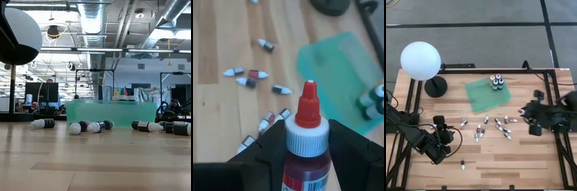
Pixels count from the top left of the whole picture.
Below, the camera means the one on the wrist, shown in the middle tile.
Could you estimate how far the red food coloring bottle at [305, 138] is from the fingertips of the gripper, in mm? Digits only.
18

